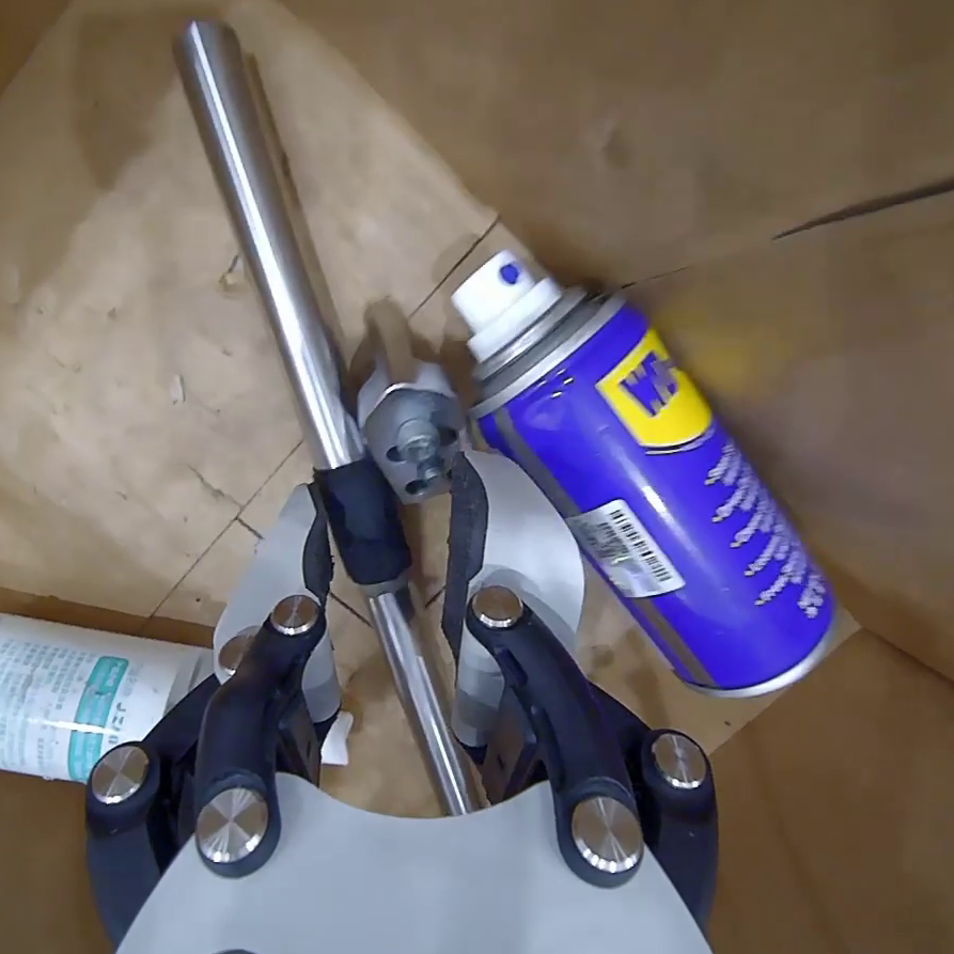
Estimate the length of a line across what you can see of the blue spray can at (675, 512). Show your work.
Physical size ≈ 12.0 cm
Endpoints: (474, 271), (808, 672)
Size in the image = sqrt((808 - 474)^2 + (672 - 271)^2) = 522 px
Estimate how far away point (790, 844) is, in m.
0.140
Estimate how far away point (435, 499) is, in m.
0.155
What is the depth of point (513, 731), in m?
0.075
